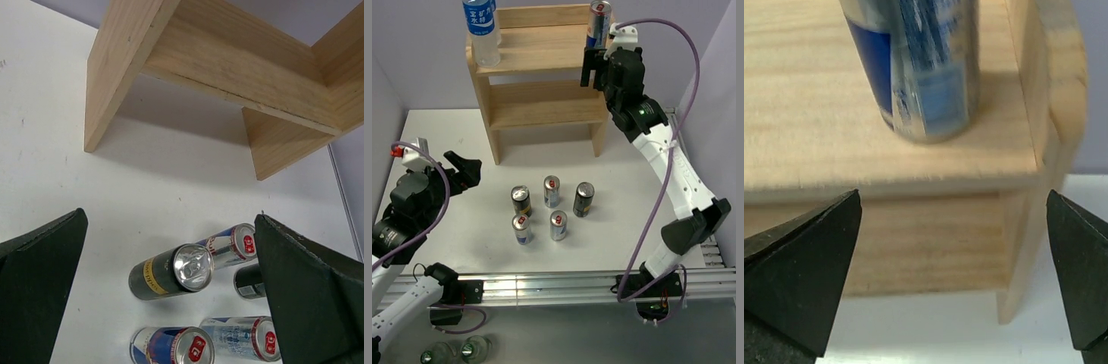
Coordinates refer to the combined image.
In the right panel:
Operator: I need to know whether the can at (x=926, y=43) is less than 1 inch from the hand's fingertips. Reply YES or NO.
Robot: NO
